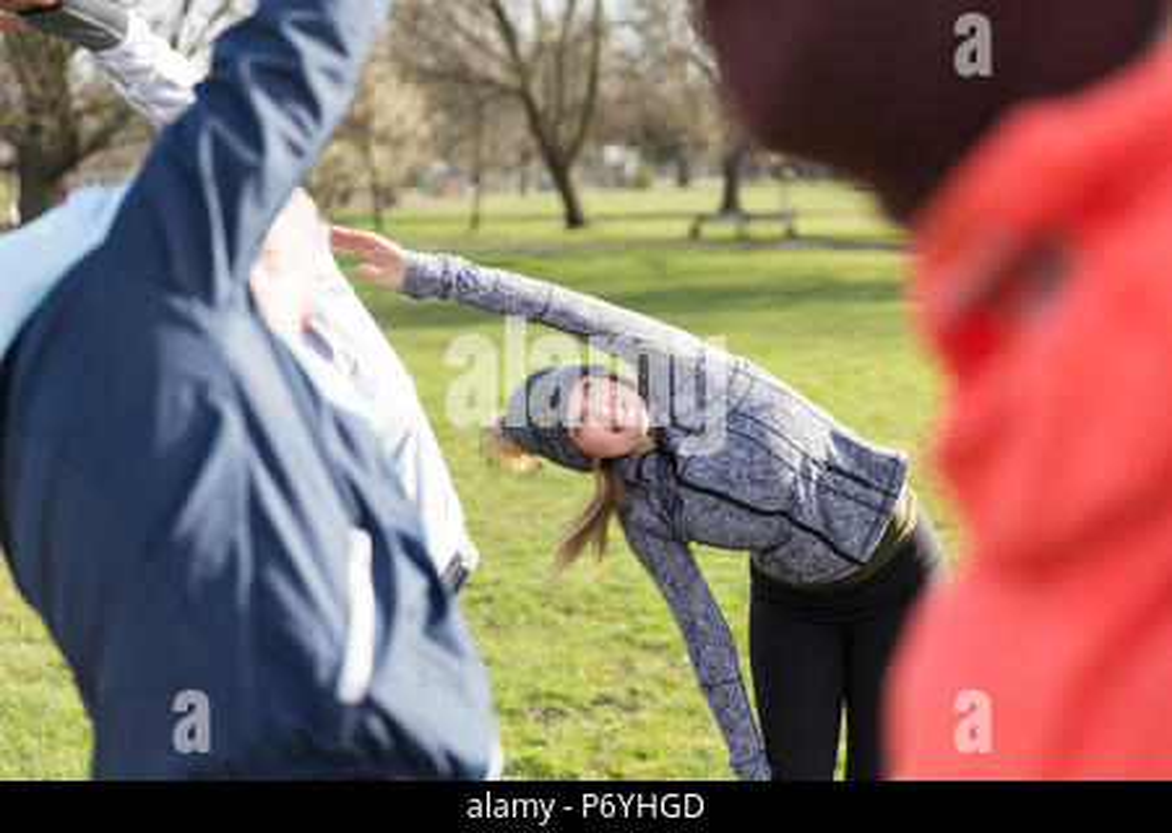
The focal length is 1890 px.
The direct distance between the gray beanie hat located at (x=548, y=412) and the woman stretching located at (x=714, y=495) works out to 0.33 m.
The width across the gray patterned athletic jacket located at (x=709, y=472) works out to 0.38 m.
